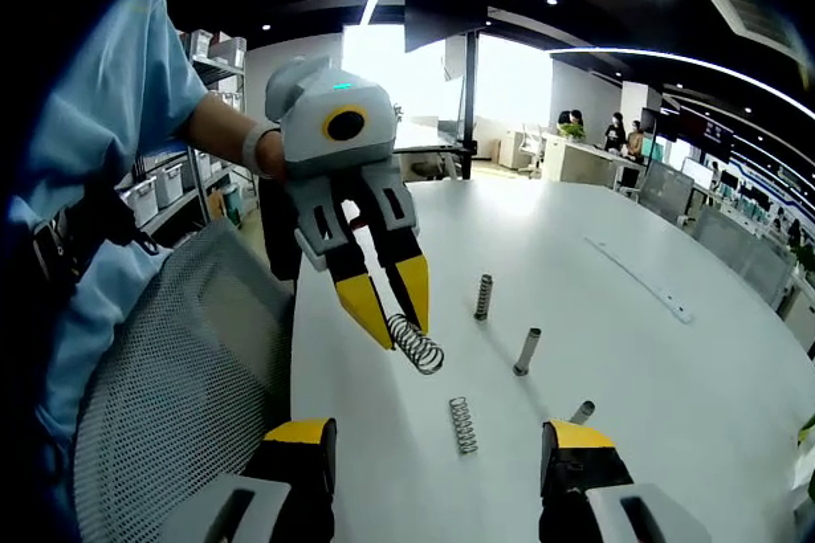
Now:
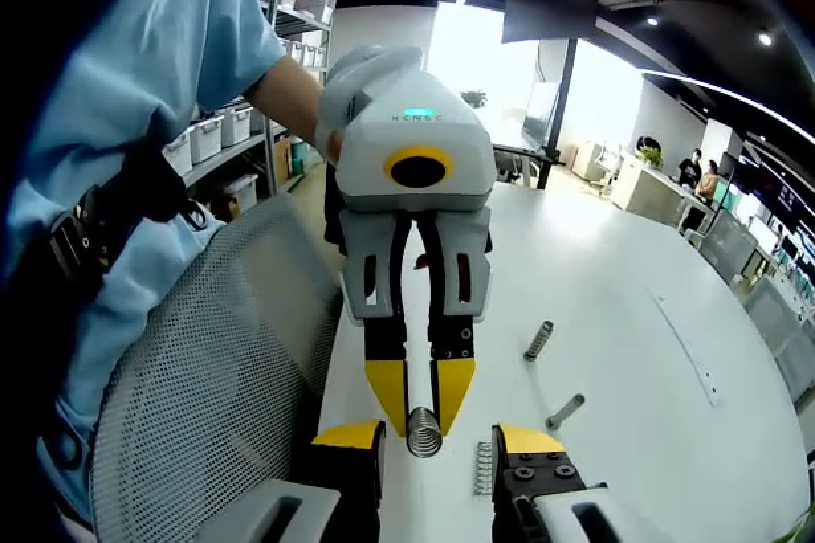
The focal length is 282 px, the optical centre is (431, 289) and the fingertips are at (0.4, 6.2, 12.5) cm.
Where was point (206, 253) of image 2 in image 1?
[160, 275]
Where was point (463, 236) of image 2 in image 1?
[384, 177]
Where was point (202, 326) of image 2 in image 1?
[165, 342]
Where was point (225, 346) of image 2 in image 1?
[190, 362]
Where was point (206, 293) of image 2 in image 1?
[165, 311]
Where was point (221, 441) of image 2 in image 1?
[197, 453]
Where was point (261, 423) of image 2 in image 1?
[232, 432]
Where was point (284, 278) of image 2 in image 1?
[235, 297]
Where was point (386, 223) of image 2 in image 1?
[323, 182]
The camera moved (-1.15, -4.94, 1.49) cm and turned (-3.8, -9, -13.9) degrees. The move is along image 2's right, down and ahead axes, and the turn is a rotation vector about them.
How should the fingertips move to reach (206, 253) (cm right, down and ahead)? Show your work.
Match in image 1: (160, 275)
Lens distortion: too large to triangulate
Depth by eye ≈ 19.6 cm
Right of the camera ≈ -20.7 cm
Down from the camera ≈ -3.4 cm
Offset = (right, down, depth) - fingertips = (-20.7, -3.4, 19.6) - (0.4, 6.2, 12.5) = (-21.1, -9.6, 7.1) cm
Between the fingers? no
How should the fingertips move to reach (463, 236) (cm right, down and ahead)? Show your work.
Match in image 1: (384, 177)
Lens distortion: too large to triangulate
Depth by eye ≈ 15.5 cm
Right of the camera = (x - centre x) * depth / focal length = (463 - 431) * 15.5 / 282 = 1.8 cm
Down from the camera = (y - centre y) * depth / focal length = (236 - 289) * 15.5 / 282 = -2.9 cm
Offset = (right, down, depth) - fingertips = (1.8, -2.9, 15.5) - (0.4, 6.2, 12.5) = (1.4, -9.1, 3.0) cm
Between the fingers? no
